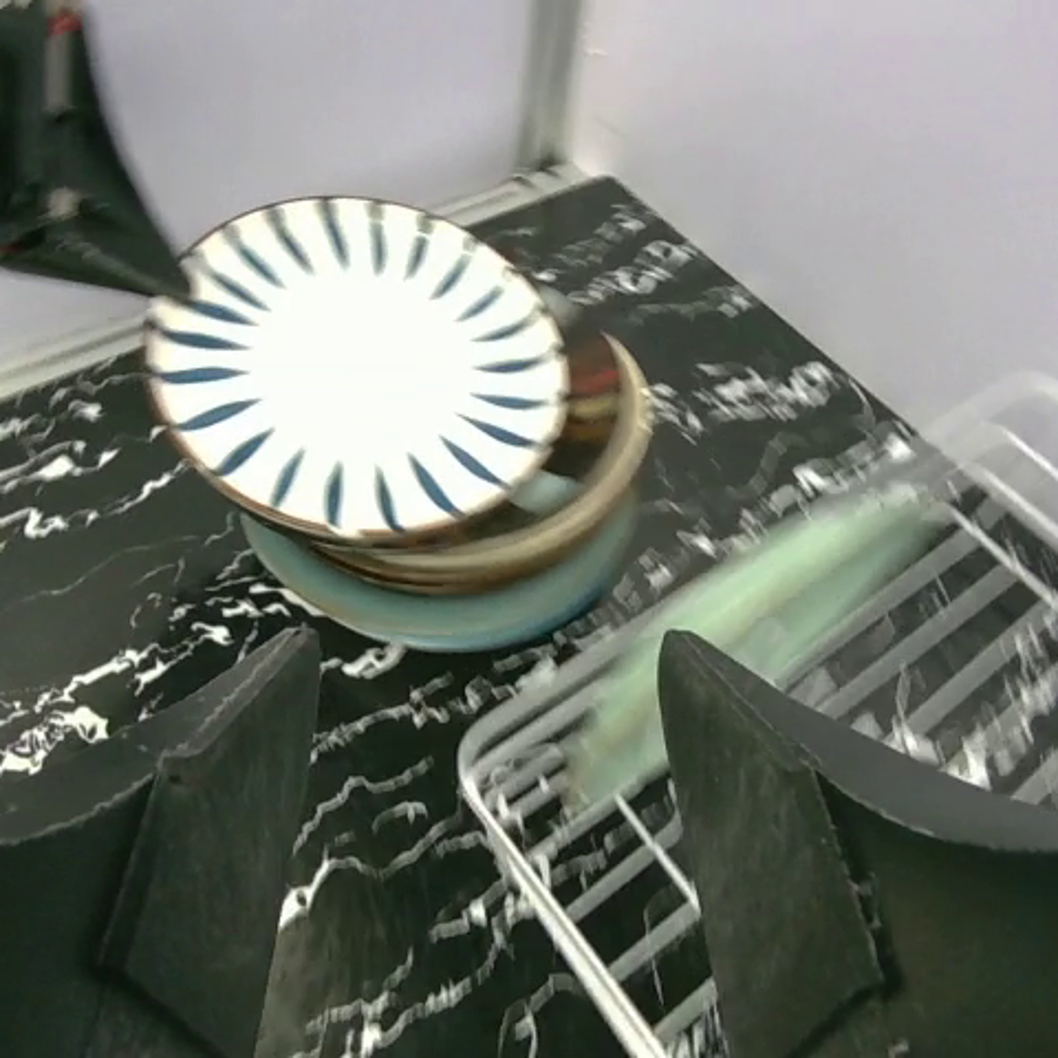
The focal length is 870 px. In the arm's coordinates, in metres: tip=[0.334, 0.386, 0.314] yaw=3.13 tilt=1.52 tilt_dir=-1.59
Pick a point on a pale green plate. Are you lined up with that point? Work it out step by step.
Pale green plate: at (774, 605)
Where the gripper would land if lowered straight down: (449, 981)
Error right in the image ~ 0.102 m
Error up in the image ~ 0.079 m
Image right, in the arm's axes = (cos(yaw), sin(yaw)) = (cos(3.13), sin(3.13)) = (-1.000, 0.012)
Image up, in the arm's axes = (-sin(yaw), cos(yaw)) = (-0.012, -1.000)
Move = error right * image right + error up * image up = 0.102 * (-1.000, 0.012) + 0.079 * (-0.012, -1.000) = (-0.103, -0.078) m
New position = tip + move = (0.334, 0.386) + (-0.103, -0.078) = (0.231, 0.308) m
Distance to move = sqrt((-0.103)**2 + (-0.078)**2) = 0.129 m
Lined up (within 0.02 m)? 0.129 >= 0.02, so no
